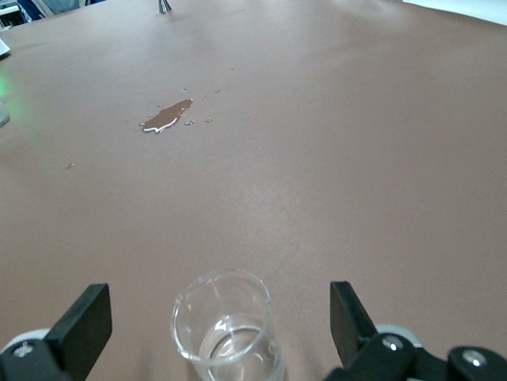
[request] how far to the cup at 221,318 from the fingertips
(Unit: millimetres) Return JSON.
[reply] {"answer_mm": 90}
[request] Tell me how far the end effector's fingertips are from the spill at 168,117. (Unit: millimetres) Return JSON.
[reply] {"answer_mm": 373}
